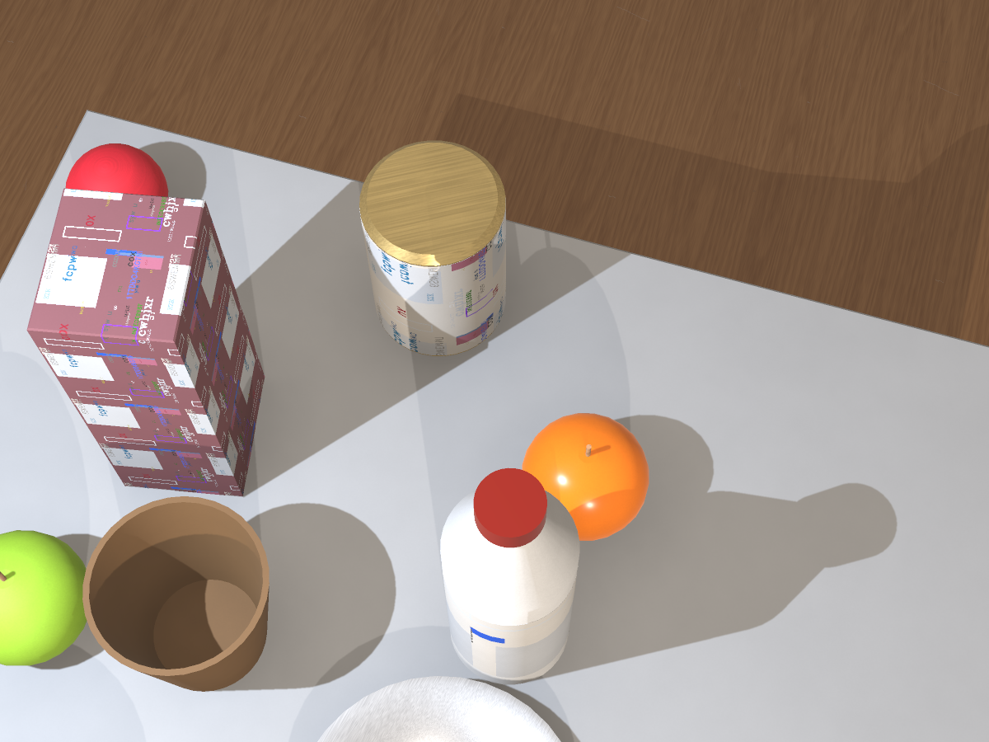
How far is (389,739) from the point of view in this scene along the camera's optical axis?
2.442 ft

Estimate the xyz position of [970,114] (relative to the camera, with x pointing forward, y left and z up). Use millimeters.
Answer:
(1689, -531, 287)

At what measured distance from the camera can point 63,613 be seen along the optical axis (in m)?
0.734

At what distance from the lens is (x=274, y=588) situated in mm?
787

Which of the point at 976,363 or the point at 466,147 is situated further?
the point at 976,363

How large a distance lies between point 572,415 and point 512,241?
0.469 feet

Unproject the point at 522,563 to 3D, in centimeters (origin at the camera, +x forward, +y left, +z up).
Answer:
(63.3, -1.2, -8.0)

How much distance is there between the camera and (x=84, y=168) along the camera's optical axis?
0.835m

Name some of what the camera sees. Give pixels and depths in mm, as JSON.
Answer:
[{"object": "can", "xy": [436, 246], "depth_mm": 747}, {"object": "bottle", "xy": [509, 577], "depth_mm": 637}]

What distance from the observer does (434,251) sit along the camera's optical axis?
2.448 ft

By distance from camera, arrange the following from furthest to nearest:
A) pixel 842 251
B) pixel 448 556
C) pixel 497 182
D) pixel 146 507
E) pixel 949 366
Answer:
pixel 842 251 → pixel 949 366 → pixel 497 182 → pixel 146 507 → pixel 448 556

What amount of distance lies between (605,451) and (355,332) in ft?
0.576

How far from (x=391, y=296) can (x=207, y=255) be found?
0.134m

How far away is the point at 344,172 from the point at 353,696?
981 mm

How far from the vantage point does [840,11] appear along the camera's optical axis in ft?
5.746

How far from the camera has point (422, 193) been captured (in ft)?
2.495

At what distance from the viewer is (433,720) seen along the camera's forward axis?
0.747 meters

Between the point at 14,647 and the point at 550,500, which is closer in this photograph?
the point at 550,500
